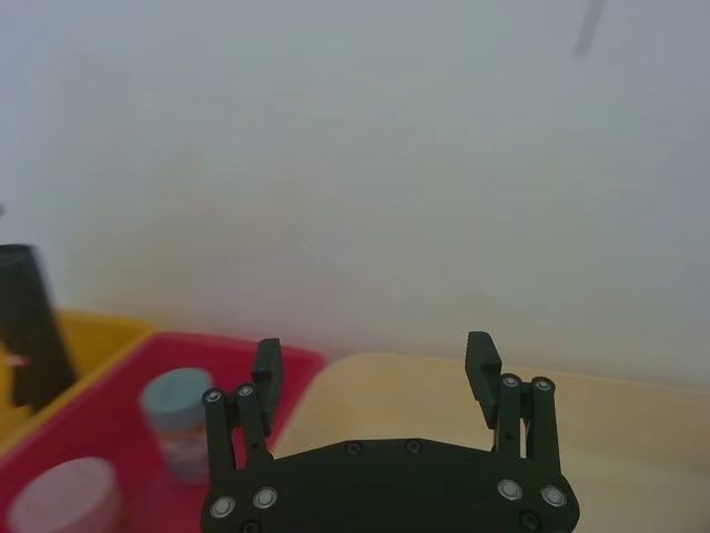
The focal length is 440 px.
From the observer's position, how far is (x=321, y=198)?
362 millimetres

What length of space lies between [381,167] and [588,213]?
0.154m

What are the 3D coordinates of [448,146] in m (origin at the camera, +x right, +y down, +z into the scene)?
(0.066, -0.087, 0.314)

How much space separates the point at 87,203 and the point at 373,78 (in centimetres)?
32.5

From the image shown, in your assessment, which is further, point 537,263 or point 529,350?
point 529,350

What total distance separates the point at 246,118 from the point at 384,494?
314 mm

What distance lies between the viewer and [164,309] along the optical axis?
47.5 cm

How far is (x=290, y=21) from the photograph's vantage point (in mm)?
301

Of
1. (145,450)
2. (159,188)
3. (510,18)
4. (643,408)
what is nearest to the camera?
(510,18)

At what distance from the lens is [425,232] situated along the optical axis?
0.349m

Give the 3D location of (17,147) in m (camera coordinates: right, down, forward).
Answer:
(-0.343, -0.120, 0.435)

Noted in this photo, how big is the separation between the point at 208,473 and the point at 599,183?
1.175 feet

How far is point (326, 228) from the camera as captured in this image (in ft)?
1.223

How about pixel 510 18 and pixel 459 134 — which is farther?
pixel 459 134

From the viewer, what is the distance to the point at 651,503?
31.3 cm

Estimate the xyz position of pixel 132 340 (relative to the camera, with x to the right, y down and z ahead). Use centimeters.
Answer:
(-22.5, 7.4, 43.4)

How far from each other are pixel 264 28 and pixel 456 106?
0.147 m

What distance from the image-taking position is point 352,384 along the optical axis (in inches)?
14.63

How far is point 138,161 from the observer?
0.399m

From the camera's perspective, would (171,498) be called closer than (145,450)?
Yes

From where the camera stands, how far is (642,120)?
275mm

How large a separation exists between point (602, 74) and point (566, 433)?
26.3 centimetres

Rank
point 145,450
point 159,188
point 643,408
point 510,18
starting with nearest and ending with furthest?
point 510,18, point 643,408, point 145,450, point 159,188
